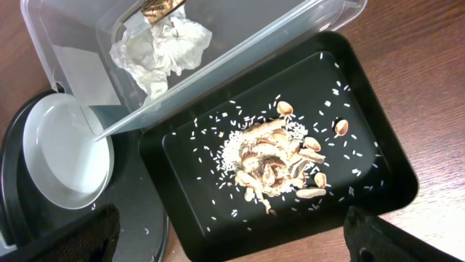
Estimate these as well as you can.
**I need to center on the tray @ x=317, y=68. Shift left or right?**
right

**if the hand moves 0.12 meters straight ahead, does it still fall short of the tray @ x=317, y=68**
yes

